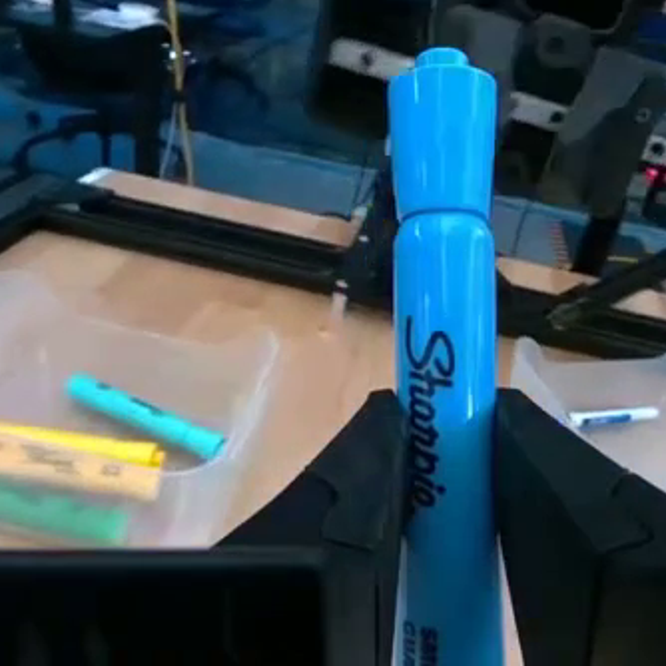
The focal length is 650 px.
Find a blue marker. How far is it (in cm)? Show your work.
Position in the image: (445, 328)
Edges: (395, 357), (495, 356)
Size in the image = sqrt((495 - 395)^2 + (357 - 356)^2) = 100 px
Physical size ≈ 1.5 cm
Distance from the camera = focal length * physical size / size in the image = 650 * 1.5 / 100 = 9.8 cm
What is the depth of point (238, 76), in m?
3.250
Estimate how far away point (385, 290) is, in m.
0.612
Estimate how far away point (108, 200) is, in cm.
68.5
